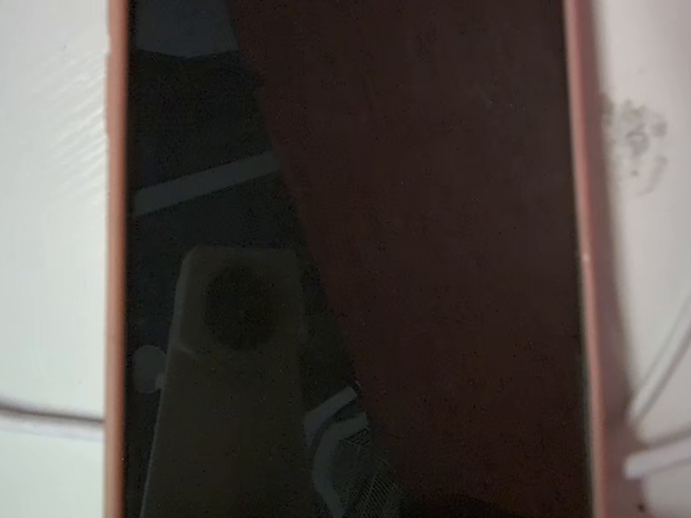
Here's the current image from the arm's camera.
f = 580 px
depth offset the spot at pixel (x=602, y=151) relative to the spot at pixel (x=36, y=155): -0.031 m
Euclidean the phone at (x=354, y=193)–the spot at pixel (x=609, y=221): 0.047 m
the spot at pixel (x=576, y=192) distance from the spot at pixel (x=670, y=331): 0.029 m
